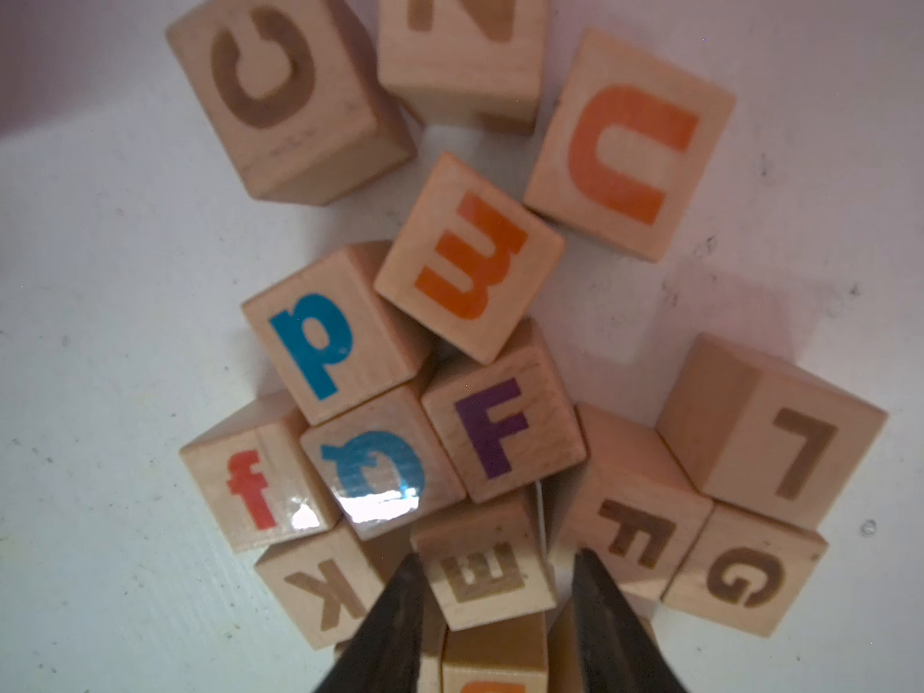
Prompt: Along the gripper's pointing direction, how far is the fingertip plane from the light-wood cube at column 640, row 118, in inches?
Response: It's 0.7 in.

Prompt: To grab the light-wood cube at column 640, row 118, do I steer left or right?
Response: Pretty sure it's right.

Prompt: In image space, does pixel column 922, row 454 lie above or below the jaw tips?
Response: Pixel column 922, row 454 appears above the jaw tips in the photo.

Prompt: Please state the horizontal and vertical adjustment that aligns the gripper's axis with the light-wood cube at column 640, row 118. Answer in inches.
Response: Go 0.9 in to the right and 3.6 in up.

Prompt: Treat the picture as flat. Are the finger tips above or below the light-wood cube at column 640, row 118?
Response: The finger tips appear below the light-wood cube at column 640, row 118 in the picture.

